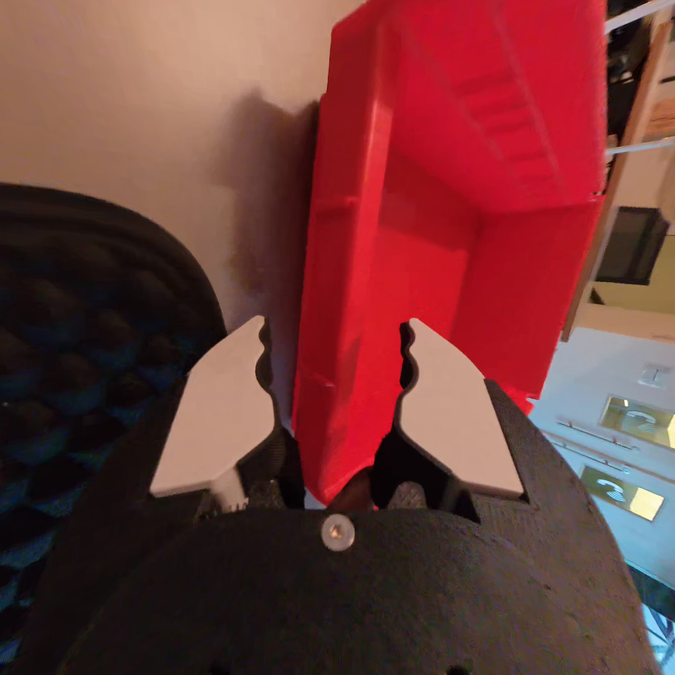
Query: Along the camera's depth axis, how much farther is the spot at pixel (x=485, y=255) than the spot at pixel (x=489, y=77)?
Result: 0.206 m
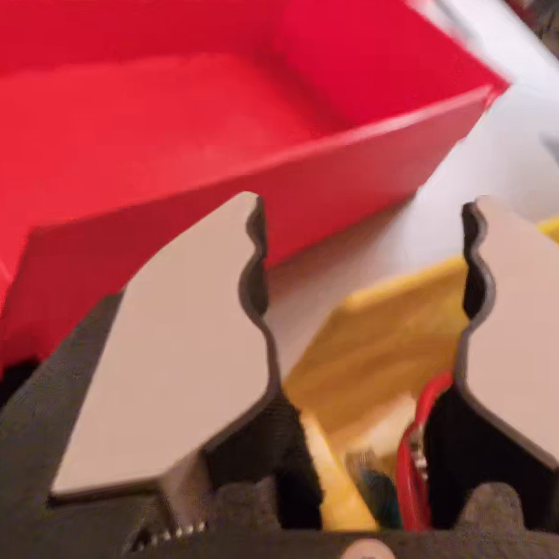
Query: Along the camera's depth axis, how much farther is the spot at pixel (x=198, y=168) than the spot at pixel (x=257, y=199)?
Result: 0.190 m
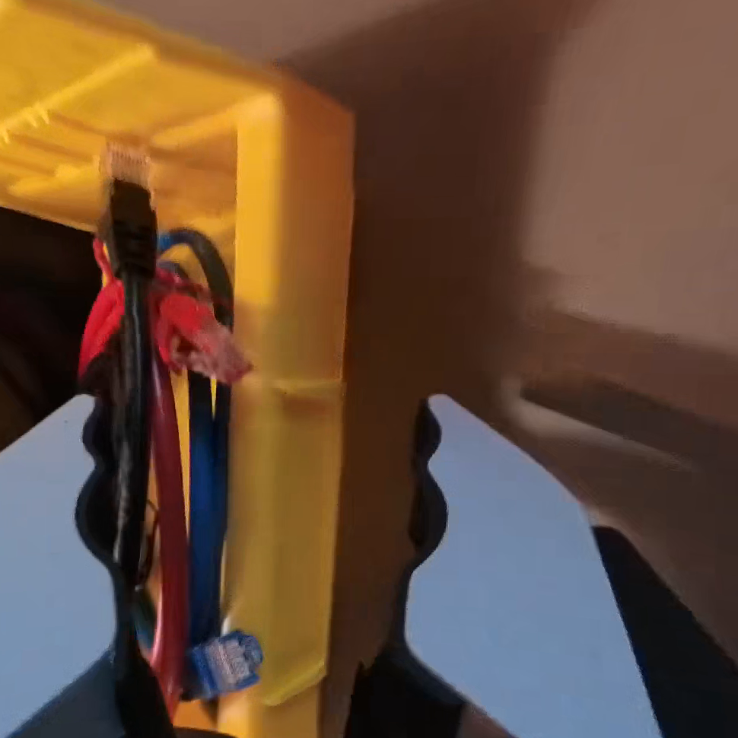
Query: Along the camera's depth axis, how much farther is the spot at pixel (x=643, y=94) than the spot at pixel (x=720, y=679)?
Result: 0.074 m
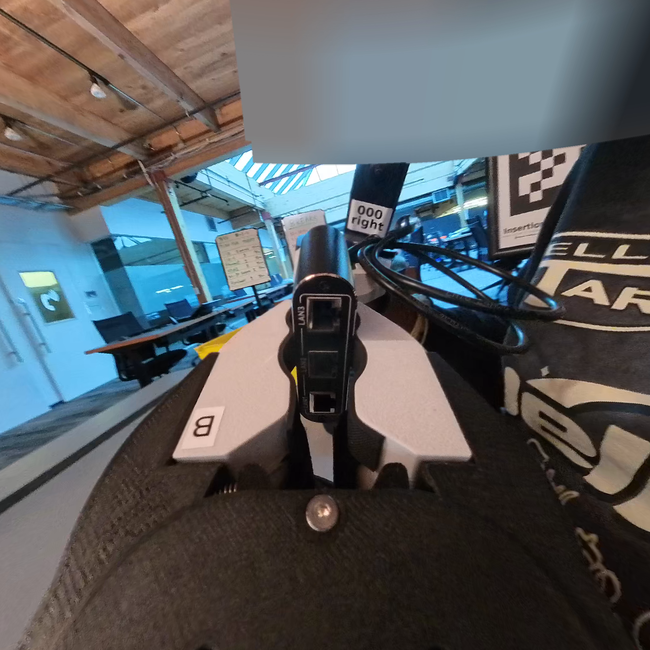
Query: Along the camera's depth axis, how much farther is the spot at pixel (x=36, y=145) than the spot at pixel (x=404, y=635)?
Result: 3.615 m
